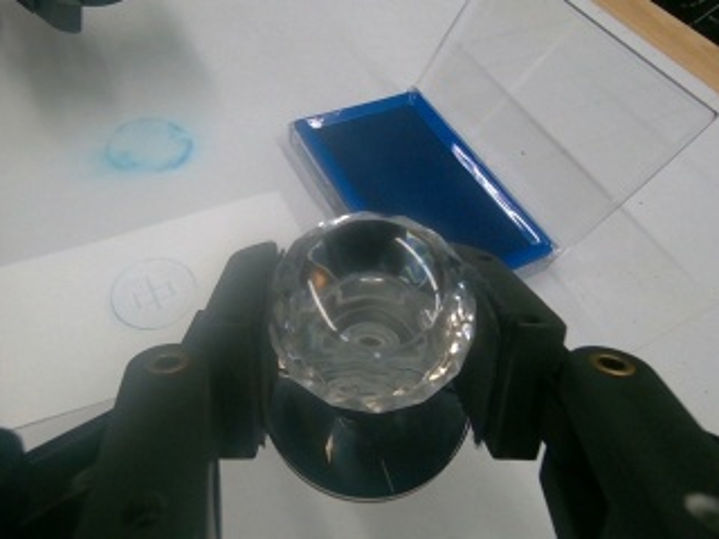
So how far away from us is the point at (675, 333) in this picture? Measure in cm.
25 centimeters
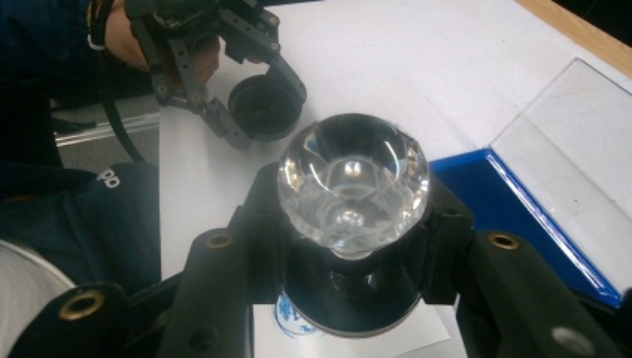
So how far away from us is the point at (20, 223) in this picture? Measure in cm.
26 centimeters
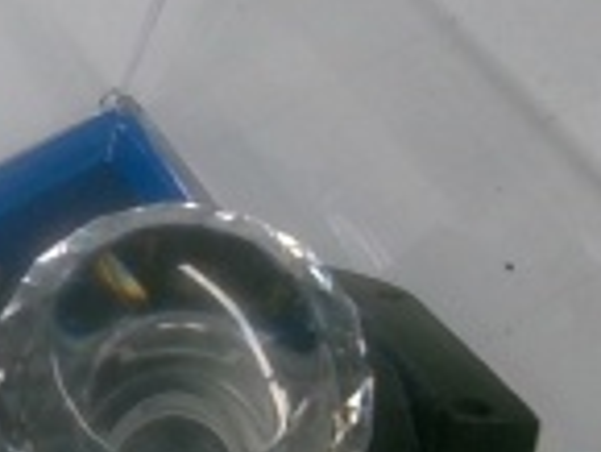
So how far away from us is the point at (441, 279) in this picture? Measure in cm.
18 centimeters
